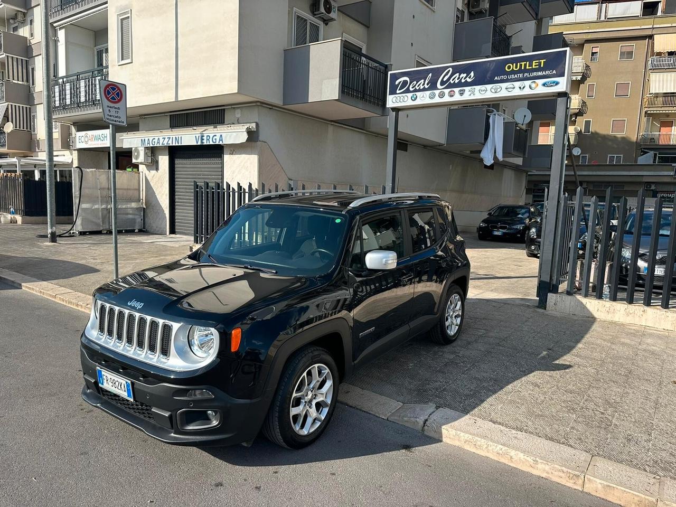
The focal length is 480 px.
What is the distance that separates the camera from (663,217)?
10.9 metres

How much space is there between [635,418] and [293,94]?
1154cm

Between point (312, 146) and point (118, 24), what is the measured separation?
7.22m

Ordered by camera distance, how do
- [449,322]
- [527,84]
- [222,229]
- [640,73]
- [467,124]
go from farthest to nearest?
1. [640,73]
2. [467,124]
3. [527,84]
4. [449,322]
5. [222,229]

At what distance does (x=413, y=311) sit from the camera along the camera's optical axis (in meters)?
4.74

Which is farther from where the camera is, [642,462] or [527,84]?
[527,84]

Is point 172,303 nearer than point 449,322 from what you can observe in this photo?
Yes

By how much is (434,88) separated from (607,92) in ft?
139

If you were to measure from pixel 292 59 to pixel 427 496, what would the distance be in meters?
12.4

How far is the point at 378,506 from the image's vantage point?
286cm

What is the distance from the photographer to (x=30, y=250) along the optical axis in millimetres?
11695

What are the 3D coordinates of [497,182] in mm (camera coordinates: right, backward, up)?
(9654, -29125, 4292)

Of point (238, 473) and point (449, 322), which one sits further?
point (449, 322)

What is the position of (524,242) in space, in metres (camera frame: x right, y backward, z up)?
(7.27, -18.77, 0.44)

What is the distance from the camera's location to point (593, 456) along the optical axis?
11.0 feet

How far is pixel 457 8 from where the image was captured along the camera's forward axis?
20281 millimetres

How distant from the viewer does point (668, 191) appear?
35.8 m

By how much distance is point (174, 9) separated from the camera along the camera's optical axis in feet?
44.0

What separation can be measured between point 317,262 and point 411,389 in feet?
5.11

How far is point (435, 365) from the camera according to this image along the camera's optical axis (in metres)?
5.03

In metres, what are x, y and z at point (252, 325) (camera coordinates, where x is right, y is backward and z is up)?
(-0.54, -3.02, -0.45)

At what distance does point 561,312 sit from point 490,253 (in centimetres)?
785

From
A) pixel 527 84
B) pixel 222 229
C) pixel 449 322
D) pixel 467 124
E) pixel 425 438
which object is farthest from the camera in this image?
pixel 467 124
